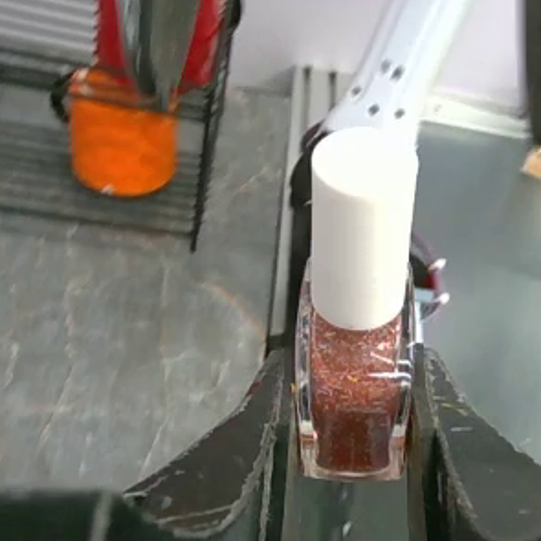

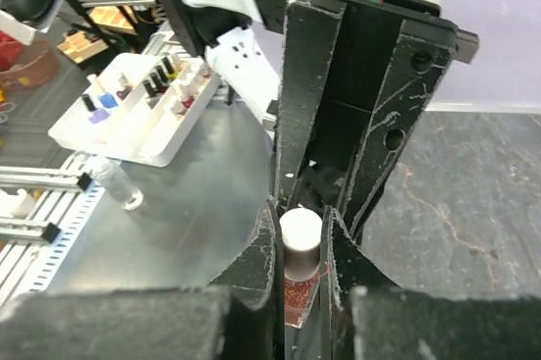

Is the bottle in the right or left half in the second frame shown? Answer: left
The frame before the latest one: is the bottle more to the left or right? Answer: right
